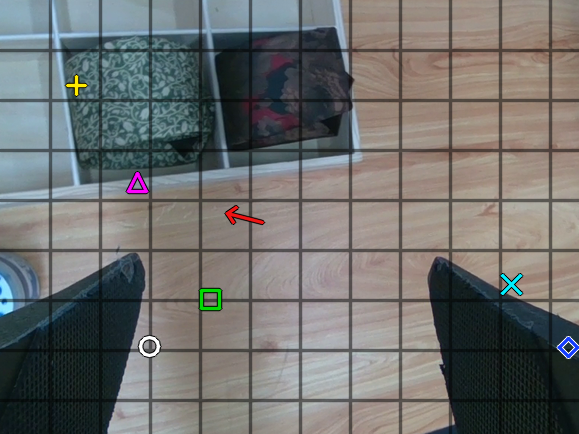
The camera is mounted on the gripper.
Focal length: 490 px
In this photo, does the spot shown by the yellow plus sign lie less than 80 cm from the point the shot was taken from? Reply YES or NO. YES.
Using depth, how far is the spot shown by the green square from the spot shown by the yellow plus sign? About 20.0 cm.
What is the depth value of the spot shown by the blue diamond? About 8.3 cm.
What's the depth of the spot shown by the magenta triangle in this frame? About 35.7 cm.
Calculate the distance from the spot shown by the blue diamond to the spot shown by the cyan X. About 46.8 cm.
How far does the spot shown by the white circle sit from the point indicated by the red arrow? About 12.7 cm.
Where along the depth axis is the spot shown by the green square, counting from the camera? About 42.1 cm.
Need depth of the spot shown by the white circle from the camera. About 40.6 cm.
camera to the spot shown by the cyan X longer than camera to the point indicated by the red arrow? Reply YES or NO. YES.
